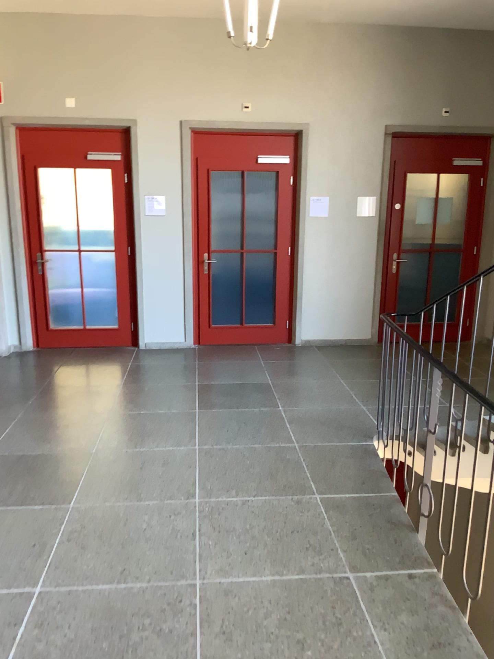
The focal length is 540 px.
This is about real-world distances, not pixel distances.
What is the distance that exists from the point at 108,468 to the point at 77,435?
61 centimetres

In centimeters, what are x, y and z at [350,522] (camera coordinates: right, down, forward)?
(55, 105, 285)

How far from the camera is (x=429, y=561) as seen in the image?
2.55 m

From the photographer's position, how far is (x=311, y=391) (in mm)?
4836

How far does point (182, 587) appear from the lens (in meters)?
2.36

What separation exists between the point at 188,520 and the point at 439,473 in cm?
130

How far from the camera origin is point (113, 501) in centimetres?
302

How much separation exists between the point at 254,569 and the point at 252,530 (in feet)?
0.98

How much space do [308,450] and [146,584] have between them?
1591 millimetres

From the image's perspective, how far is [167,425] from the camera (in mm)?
4086

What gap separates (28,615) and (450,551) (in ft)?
5.86

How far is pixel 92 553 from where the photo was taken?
2.58 m

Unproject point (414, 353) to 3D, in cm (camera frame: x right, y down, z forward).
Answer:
(96, 17, 308)

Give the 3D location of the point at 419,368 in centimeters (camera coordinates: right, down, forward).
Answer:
(96, 25, 302)

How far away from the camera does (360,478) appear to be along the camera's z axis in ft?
10.8

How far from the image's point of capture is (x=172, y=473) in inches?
132

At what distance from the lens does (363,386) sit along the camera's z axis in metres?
4.97
